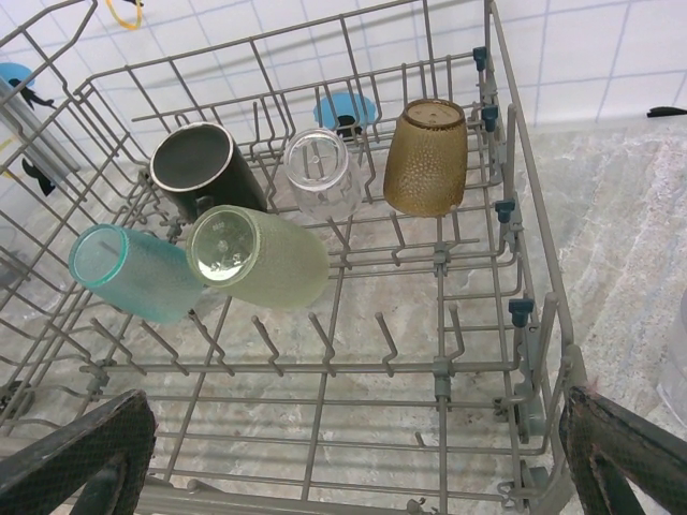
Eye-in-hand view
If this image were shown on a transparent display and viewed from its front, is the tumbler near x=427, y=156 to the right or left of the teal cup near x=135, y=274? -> Right
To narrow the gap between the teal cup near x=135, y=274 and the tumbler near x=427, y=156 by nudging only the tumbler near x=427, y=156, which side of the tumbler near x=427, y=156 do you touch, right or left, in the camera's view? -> Right
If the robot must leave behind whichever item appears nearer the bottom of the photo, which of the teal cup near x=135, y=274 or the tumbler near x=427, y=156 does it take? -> The tumbler
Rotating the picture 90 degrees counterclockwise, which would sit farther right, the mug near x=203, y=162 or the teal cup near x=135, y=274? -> The teal cup
